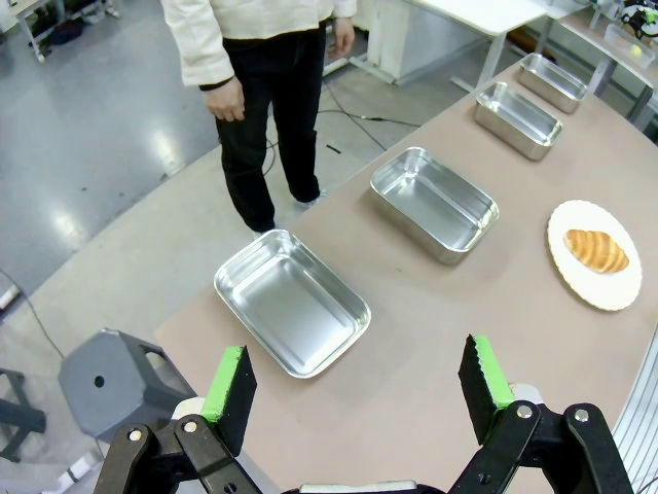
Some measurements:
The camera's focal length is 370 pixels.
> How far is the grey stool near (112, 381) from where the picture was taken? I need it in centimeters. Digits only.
85.0
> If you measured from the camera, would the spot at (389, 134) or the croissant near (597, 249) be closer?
croissant near (597, 249)
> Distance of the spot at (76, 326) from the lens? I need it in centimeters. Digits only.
138.9
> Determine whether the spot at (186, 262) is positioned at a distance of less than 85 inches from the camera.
yes
